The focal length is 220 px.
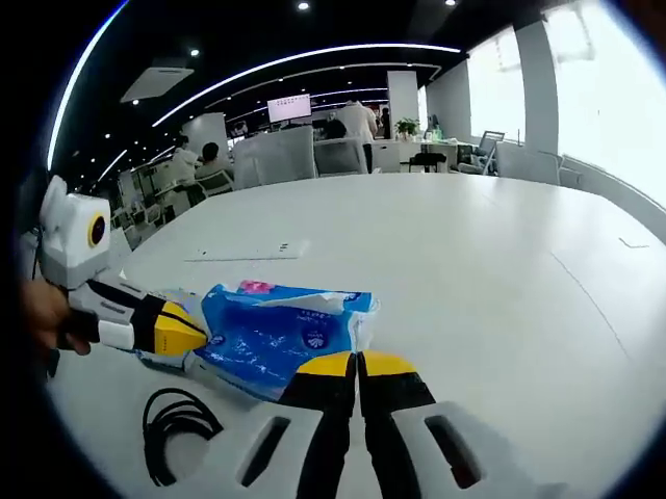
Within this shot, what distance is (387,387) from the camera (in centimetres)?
7.4

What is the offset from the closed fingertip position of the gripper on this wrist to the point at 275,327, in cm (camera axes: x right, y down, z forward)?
(-6.2, -0.6, 0.8)

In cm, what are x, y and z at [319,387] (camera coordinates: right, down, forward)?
(-1.3, 5.4, 7.7)

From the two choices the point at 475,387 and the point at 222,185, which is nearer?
the point at 475,387

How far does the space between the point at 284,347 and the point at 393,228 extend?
342mm

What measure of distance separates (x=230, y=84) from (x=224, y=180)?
3427 mm

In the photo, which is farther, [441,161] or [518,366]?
[441,161]

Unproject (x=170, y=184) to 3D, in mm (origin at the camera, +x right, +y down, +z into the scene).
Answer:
(-3821, -1464, 3282)

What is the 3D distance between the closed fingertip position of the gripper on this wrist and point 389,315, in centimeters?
11.8

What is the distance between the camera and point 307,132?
962mm

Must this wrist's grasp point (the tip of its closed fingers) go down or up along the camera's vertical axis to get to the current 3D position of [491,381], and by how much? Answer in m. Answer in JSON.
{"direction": "down", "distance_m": 0.062}

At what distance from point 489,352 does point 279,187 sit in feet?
2.969

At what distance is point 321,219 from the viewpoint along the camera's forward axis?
1.619ft

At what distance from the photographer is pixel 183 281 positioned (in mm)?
329

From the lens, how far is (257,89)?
417.4 cm

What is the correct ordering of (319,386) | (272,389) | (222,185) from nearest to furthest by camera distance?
1. (319,386)
2. (272,389)
3. (222,185)

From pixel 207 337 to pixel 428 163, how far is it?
2954 mm

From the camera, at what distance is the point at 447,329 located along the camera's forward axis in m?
0.212

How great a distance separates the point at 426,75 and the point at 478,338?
642.8 centimetres

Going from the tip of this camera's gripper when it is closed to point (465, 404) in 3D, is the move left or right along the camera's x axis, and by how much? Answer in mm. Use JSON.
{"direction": "right", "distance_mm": 85}

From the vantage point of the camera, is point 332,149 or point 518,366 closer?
point 518,366

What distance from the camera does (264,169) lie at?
1030 millimetres

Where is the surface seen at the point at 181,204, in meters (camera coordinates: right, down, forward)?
(-3.557, -1.041, 3.505)

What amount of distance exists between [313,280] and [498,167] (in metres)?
1.137

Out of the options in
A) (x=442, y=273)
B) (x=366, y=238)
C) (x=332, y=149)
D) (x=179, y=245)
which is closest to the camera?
(x=442, y=273)

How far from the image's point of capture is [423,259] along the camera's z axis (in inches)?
12.90

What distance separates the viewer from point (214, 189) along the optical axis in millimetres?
2451
